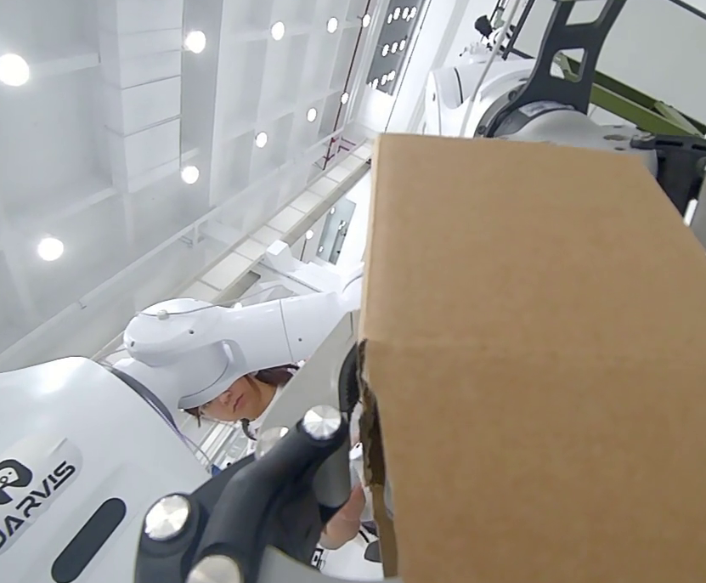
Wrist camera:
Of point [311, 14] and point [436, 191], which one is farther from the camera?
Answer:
point [311, 14]
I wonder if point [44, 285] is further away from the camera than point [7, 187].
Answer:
Yep.
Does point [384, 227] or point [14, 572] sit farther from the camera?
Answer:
point [14, 572]
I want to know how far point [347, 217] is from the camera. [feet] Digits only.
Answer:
21.8
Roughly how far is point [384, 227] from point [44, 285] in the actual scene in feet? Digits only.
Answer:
17.5
